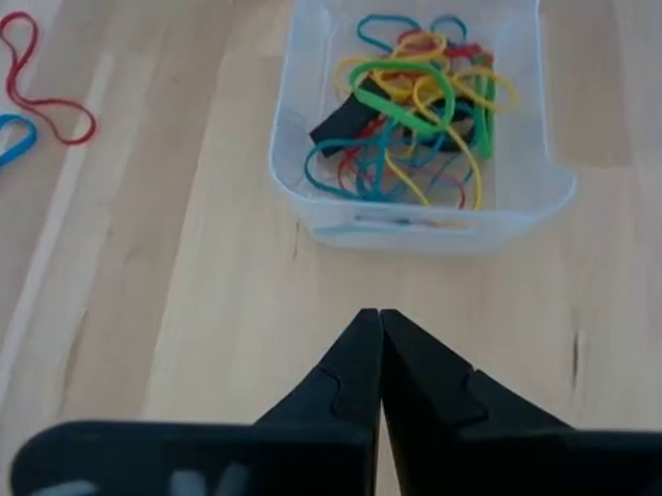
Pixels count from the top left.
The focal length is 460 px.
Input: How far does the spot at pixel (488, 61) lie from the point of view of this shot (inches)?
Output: around 11.8 inches
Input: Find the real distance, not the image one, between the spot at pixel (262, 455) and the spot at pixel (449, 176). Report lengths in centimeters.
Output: around 26.9 centimeters
